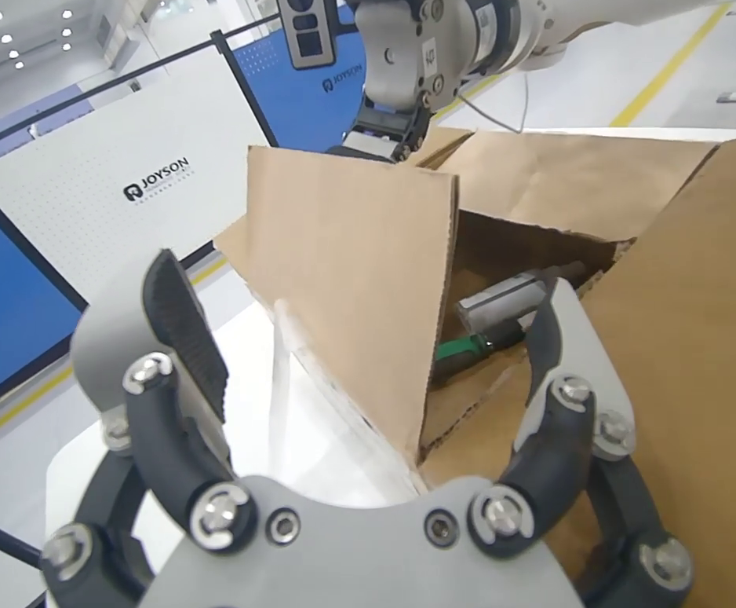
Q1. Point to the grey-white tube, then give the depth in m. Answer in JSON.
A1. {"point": [508, 301], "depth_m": 0.38}

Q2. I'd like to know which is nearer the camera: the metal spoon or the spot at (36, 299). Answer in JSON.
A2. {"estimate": null}

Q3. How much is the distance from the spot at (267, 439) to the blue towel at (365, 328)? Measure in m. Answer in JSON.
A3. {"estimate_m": null}

